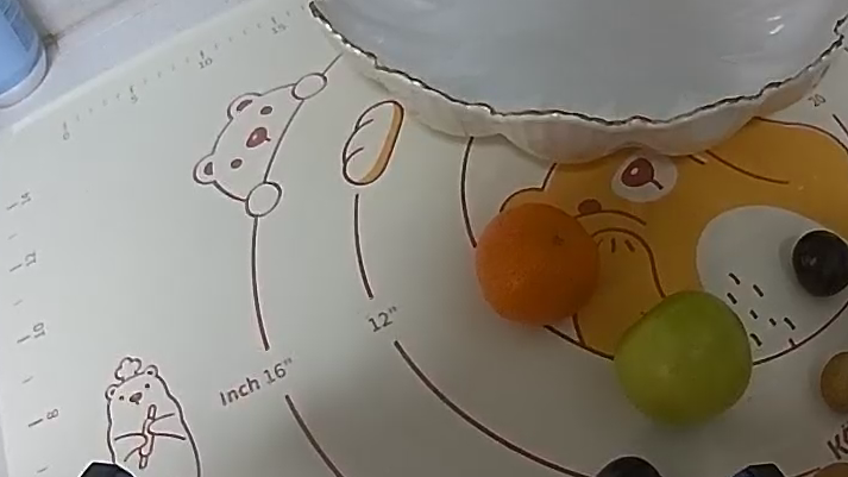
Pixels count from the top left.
The width across the orange at x=535, y=259 works out to 4.6 cm.
The photo places the green fruit at x=680, y=362 at a depth of 22.8 cm.
